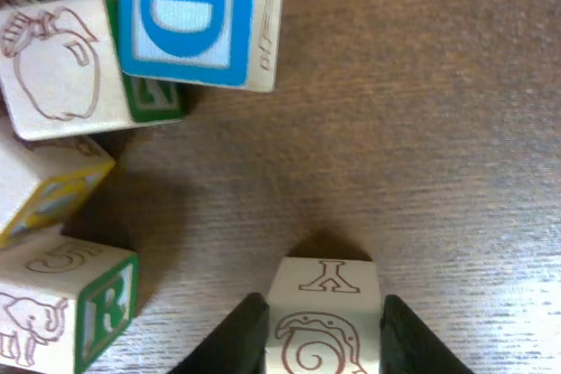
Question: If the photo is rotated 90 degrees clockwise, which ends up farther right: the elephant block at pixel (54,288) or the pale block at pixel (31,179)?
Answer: the pale block

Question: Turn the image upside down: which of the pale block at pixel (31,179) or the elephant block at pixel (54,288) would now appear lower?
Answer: the pale block

